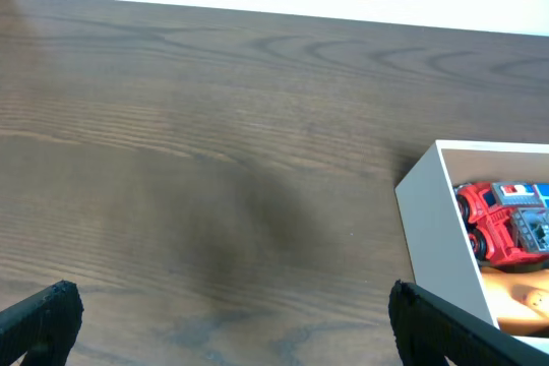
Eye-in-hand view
fingertips to the box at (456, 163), forward component along the gripper's axis only, in centimeters?
25.8cm

Identify whether the box is left or right of the gripper in the image.
right

